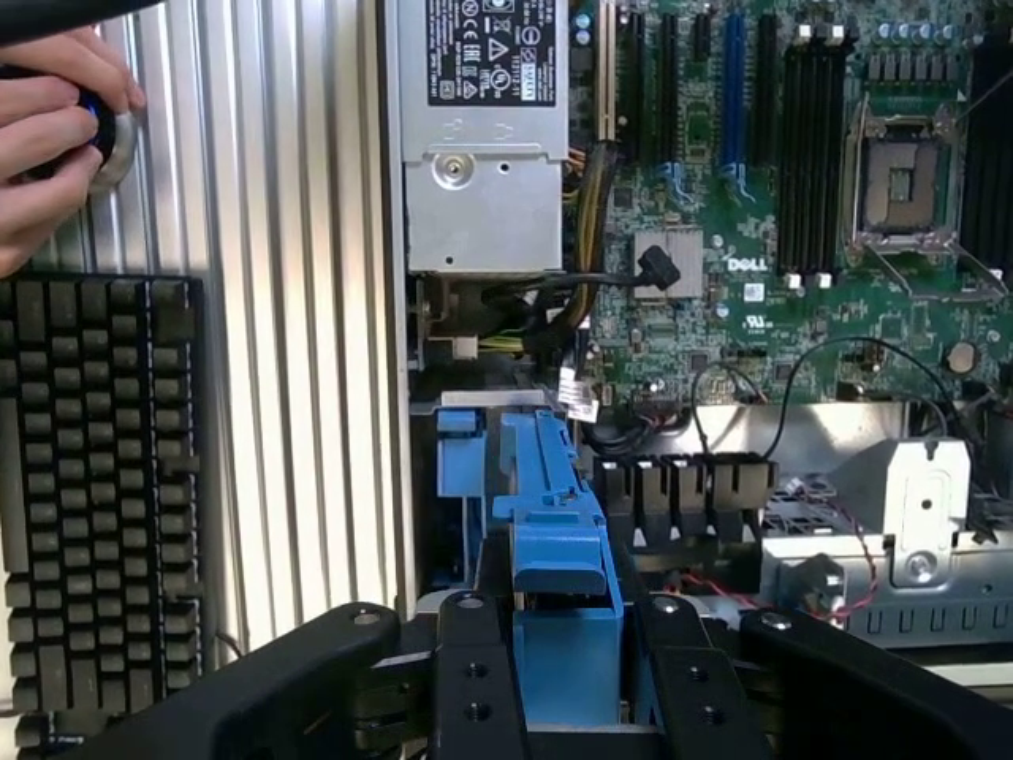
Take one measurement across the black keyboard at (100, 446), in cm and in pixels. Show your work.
True span ≈ 29.1 cm
Opposite edges: (100, 277), (100, 711)
Span in pixels = 711 - 277 = 434 px
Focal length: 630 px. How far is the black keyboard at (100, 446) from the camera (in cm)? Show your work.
Depth = focal length × true span / span in pixels = 630 × 29.1 / 434 = 42.2 cm
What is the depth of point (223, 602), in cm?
44.6
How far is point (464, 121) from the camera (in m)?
0.245
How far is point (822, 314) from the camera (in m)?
0.418
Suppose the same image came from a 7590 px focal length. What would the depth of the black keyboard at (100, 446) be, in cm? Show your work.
Depth = focal length × true span / span in pixels = 7590 × 29.1 / 434 = 508.9 cm
